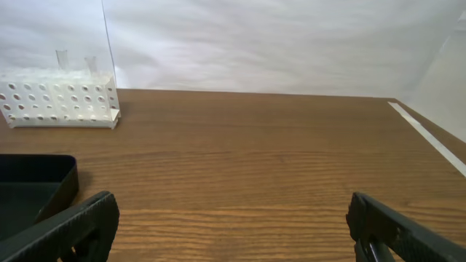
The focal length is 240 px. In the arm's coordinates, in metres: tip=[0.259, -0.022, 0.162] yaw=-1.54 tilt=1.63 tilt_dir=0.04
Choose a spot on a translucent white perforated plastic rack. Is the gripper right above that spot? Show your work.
Translucent white perforated plastic rack: at (49, 97)
Going straight down, the gripper lands: below the image
Offset right in the image ≈ -0.327 m
Offset up in the image ≈ 0.286 m
Image right, in the arm's axes = (cos(yaw), sin(yaw)) = (cos(-1.54), sin(-1.54)) = (0.031, -1.000)
Image up, in the arm's axes = (-sin(yaw), cos(yaw)) = (1.000, 0.031)
Move = offset right × image right + offset up × image up = -0.327 × (0.031, -1.000) + 0.286 × (1.000, 0.031) = (0.276, 0.336) m
New position = tip + move = (0.259, -0.022) + (0.276, 0.336) = (0.535, 0.314) m
Length of the move = √(0.276² + 0.336²) = 0.435 m
Lined up (within 0.02 m)? 0.435 ≥ 0.02, so no
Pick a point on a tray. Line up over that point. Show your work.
Tray: at (39, 185)
Going straight down, the gripper lands: below the image
Offset right in the image ≈ -0.254 m
Offset up in the image ≈ 0.144 m
Image right, in the arm's axes = (cos(yaw), sin(yaw)) = (cos(-1.54), sin(-1.54)) = (0.031, -1.000)
Image up, in the arm's axes = (-sin(yaw), cos(yaw)) = (1.000, 0.031)
Move = offset right × image right + offset up × image up = -0.254 × (0.031, -1.000) + 0.144 × (1.000, 0.031) = (0.136, 0.258) m
New position = tip + move = (0.259, -0.022) + (0.136, 0.258) = (0.395, 0.236) m
Length of the move = √(0.136² + 0.258²) = 0.292 m
Lined up to begin with (within 0.02 m)? 0.292 ≥ 0.02, so no
